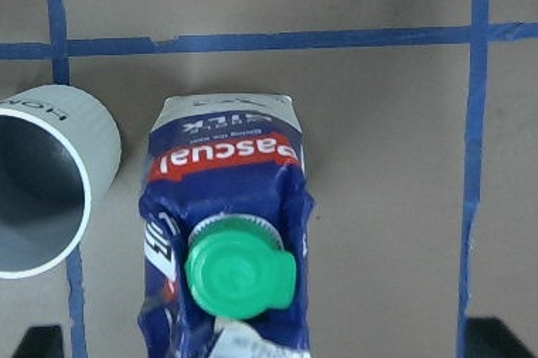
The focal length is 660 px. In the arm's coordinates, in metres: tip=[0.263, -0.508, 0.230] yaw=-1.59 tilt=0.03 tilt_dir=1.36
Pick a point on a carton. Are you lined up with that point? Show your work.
Carton: pixel (227, 252)
Going straight down, the gripper lands at: (252, 237)
Offset right in the picture ≈ -0.009 m
Offset up in the picture ≈ -0.005 m
Picture right, in the arm's axes = (cos(yaw), sin(yaw)) = (cos(-1.59), sin(-1.59)) = (-0.019, -1.000)
Picture up, in the arm's axes = (-sin(yaw), cos(yaw)) = (1.000, -0.019)
Move = offset right × picture right + offset up × picture up = -0.009 × (-0.019, -1.000) + (-0.005) × (1.000, -0.019) = (-0.005, 0.009) m
Target = tip + move = (0.263, -0.508) + (-0.005, 0.009) = (0.258, -0.499) m
Distance to move = √((-0.005)² + 0.009²) = 0.010 m
Lined up (within 0.02 m)? 0.010 < 0.02, so yes
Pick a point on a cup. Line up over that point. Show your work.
Cup: pixel (3, 190)
Going straight down, the gripper lands at: (252, 237)
Offset right in the picture ≈ -0.143 m
Offset up in the picture ≈ -0.019 m (measured in the arm's xy plane; from this camera angle, the point appears above the landing spot)
Picture right, in the arm's axes = (cos(yaw), sin(yaw)) = (cos(-1.59), sin(-1.59)) = (-0.019, -1.000)
Picture up, in the arm's axes = (-sin(yaw), cos(yaw)) = (1.000, -0.019)
Move = offset right × picture right + offset up × picture up = -0.143 × (-0.019, -1.000) + (-0.019) × (1.000, -0.019) = (-0.016, 0.143) m
Target = tip + move = (0.263, -0.508) + (-0.016, 0.143) = (0.247, -0.365) m
Distance to move = √((-0.016)² + 0.143²) = 0.144 m
Lined up before moving (within 0.02 m)? 0.144 ≥ 0.02, so no
